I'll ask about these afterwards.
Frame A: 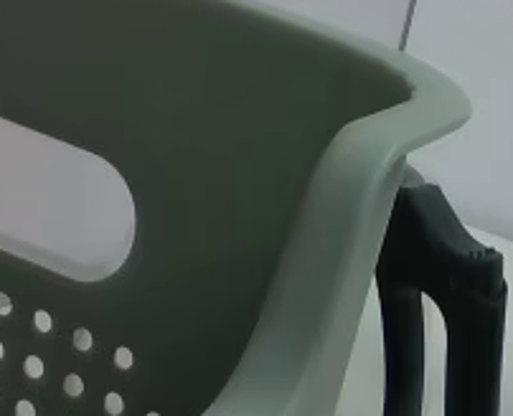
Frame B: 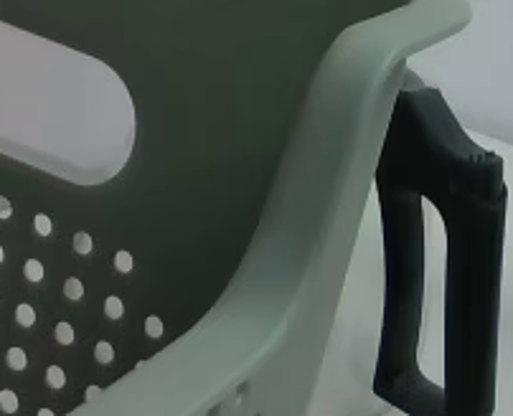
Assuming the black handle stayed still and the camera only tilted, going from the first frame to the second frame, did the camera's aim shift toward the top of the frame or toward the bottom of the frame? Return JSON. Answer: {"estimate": "toward the bottom of the frame"}
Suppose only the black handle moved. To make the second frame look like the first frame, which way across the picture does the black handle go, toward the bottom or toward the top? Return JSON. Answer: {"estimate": "toward the bottom"}
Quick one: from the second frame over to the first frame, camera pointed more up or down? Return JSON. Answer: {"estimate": "up"}
